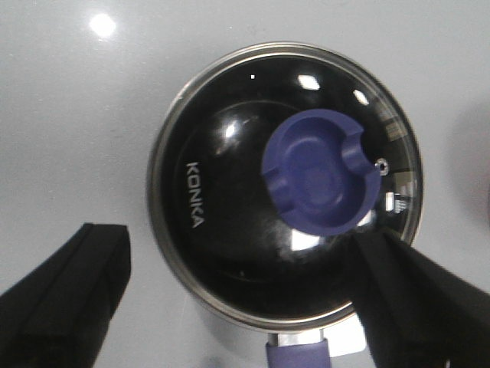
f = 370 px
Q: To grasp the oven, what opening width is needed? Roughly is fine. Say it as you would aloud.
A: not in the image
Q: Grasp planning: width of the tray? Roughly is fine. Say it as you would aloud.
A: not in view
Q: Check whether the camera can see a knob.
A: yep
